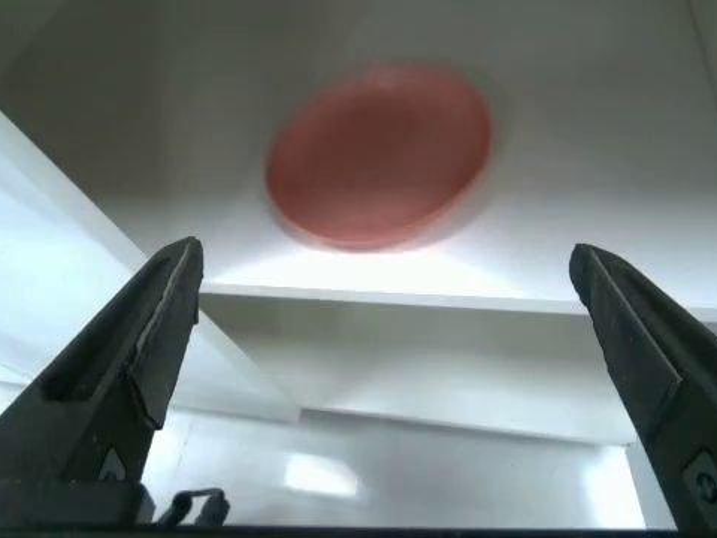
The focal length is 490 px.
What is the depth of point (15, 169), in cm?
23.1
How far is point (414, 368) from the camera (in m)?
0.568
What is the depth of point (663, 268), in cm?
28.9
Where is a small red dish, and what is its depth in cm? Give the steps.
Location: (380, 150)
Endpoints: (302, 231), (456, 76)
Span in pixels = √((456 - 302)² + (231 - 76)²) = 218 px
Physical span ≈ 17.0 cm
Depth = focal length × physical span / span in pixels = 490 × 17.0 / 218 = 38.2 cm
